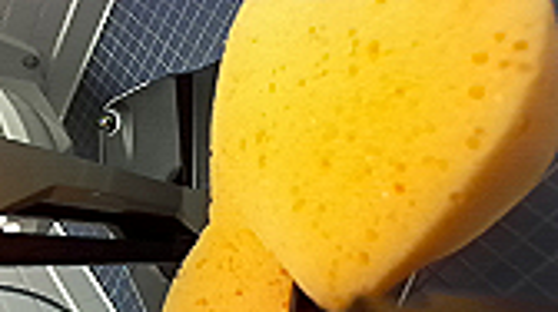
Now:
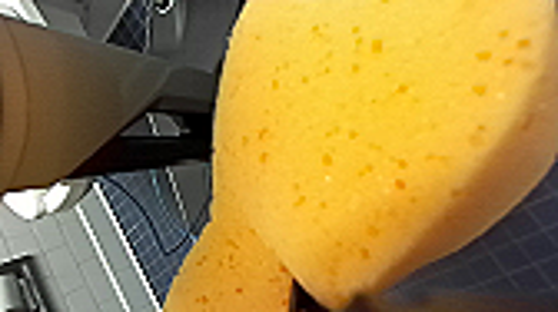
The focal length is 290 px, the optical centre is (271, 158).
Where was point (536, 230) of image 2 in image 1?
[532, 276]
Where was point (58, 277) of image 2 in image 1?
out of view
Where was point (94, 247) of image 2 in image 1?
out of view
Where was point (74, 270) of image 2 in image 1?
out of view
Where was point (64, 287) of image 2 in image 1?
out of view
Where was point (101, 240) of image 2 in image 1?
out of view
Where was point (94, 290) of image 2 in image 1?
out of view
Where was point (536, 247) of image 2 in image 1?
[539, 294]
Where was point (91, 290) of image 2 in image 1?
out of view
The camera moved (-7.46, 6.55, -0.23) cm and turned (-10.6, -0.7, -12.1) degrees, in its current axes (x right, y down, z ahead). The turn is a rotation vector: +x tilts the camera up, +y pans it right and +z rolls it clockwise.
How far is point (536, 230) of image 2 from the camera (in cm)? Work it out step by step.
In image 1: (532, 276)
Lens distortion: small
Corrected for the turn = (532, 276) rotated by (10.6, 0.7, 12.1) degrees = (496, 267)
Shift in x = 496 - 536 = -40 px
Pixels from centre = 496 - 271 = 225 px
Depth = (focal length * move right - pixels from centre * move ahead) / shift = (290 * (-7.46) - 225 * (-0.23)) / (-40) = (-2163.4 - (-51.75)) / (-40) = -2111.65 / (-40) = 52.8 cm
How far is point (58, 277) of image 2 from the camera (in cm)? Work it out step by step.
In image 1: out of view, so can't triangulate
Estimated depth ≈ 90.3 cm
